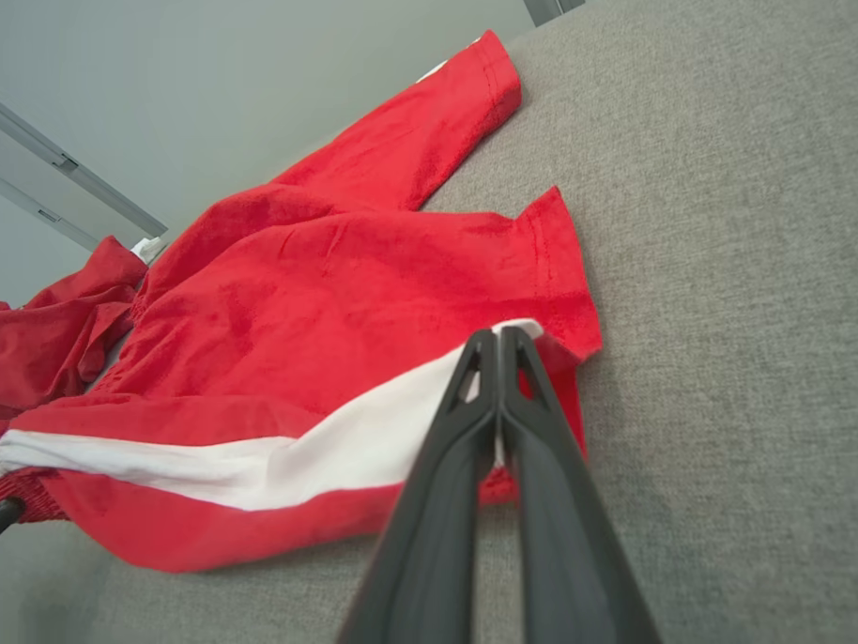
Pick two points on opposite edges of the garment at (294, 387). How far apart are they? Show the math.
Real span ≈ 23.5 cm
Opposite edges: (78, 524), (568, 216)
Apparent span = sqrt((568 - 78)^2 + (524 - 216)^2) = 579 px
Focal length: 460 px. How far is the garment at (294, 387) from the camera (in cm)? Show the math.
Distance = focal length * real span / apparent span = 460 * 23.5 / 579 = 18.7 cm
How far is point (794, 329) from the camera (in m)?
0.121
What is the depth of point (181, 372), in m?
0.226
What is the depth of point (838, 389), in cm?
10.9
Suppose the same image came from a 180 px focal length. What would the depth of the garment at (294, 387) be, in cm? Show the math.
Distance = focal length * real span / apparent span = 180 * 23.5 / 579 = 7.3 cm
